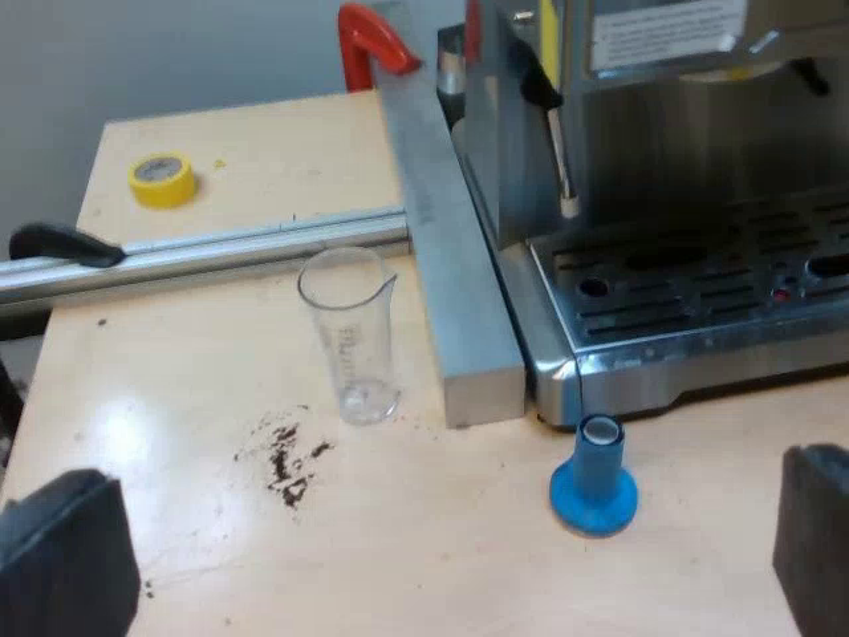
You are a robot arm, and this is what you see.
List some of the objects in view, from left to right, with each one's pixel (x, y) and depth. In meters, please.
1. metal bar: [31, 285], 0.605 m
2. yellow tape roll: [159, 181], 0.697 m
3. clear measuring beaker: [348, 292], 0.495 m
4. red clamp: [362, 32], 0.784 m
5. metal bar: [478, 353], 0.494 m
6. blue plastic tamper: [592, 493], 0.447 m
7. silver espresso machine: [659, 189], 0.555 m

